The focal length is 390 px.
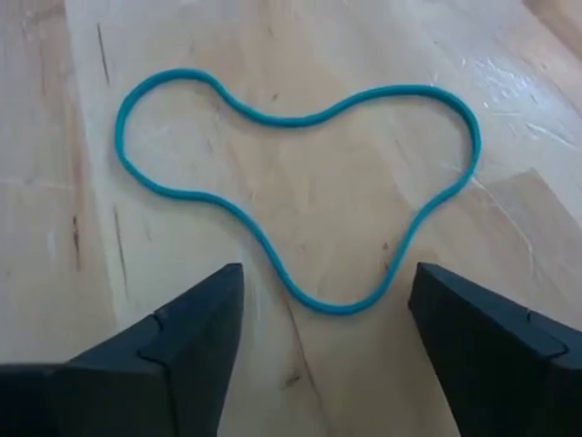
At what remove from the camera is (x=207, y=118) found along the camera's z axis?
12.2 cm

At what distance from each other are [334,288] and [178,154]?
0.060 metres

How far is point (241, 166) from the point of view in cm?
11.6

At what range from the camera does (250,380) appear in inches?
3.74

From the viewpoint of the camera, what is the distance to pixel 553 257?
0.325ft

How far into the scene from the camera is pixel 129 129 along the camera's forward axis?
12.2 centimetres

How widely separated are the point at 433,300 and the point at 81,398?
70 mm

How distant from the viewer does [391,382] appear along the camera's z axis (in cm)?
9.3

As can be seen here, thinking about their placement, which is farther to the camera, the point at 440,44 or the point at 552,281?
the point at 440,44

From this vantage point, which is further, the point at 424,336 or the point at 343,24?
the point at 343,24

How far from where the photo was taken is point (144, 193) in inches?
4.50

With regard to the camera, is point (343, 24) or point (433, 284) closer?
point (433, 284)

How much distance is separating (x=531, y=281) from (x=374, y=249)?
4.0 centimetres

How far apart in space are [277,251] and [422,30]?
0.288ft

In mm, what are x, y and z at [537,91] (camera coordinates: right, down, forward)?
(75, -39, 118)

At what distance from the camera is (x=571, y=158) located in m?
0.109

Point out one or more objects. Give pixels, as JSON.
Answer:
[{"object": "blue band", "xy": [301, 182]}]

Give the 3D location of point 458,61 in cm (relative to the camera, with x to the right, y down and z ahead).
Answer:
(5.3, -5.0, 12.3)
